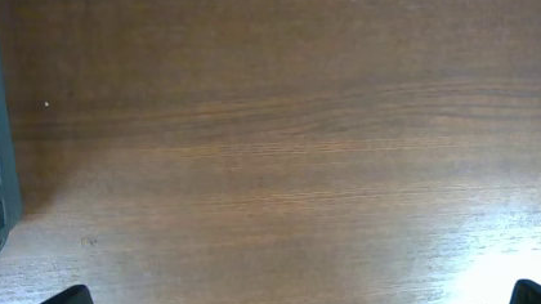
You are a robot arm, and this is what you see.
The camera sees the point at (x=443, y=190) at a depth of 39.1 centimetres.
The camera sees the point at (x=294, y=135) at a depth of 38.3 centimetres.
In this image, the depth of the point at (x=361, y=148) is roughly 38.5 centimetres.
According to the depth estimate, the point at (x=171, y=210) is 39.3 centimetres from the camera.
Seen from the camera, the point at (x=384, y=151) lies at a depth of 38.5 centimetres.
